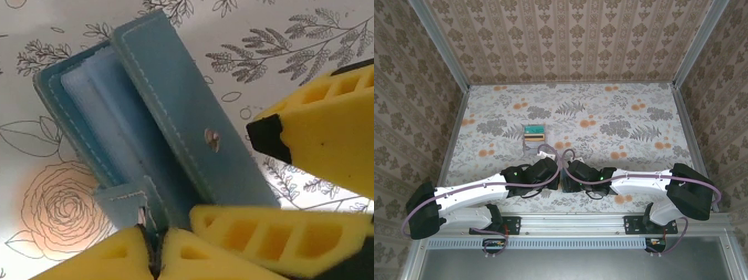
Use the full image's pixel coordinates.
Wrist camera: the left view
### Need to know the nearer one: point (302,278) or the card holder at (143,106).
A: the card holder at (143,106) B: point (302,278)
B

### Need to know the nearer one: point (227,149) or point (246,113).
A: point (227,149) B: point (246,113)
A

### Need to know the nearer one: point (68,115) or point (295,102).
A: point (68,115) B: point (295,102)
A

### Need to know the nearer one: point (21,189) or point (279,2).
A: point (279,2) B: point (21,189)
B

### how far away is point (279,2) from point (246,113)
A: 278 millimetres B: 585 millimetres C: 63 millimetres D: 132 millimetres
C

